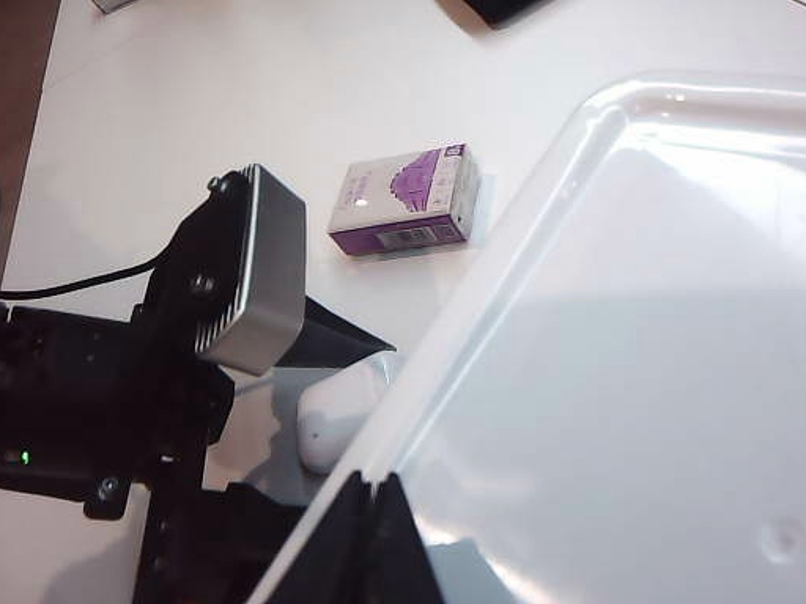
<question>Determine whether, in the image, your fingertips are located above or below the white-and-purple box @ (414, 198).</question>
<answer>Below.</answer>
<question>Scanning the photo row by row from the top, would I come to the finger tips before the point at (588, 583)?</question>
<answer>Yes.</answer>
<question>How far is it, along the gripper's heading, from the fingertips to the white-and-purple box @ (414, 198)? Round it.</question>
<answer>About 11 inches.</answer>
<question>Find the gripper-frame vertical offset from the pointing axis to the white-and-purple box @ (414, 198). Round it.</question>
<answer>Down by 4 inches.</answer>
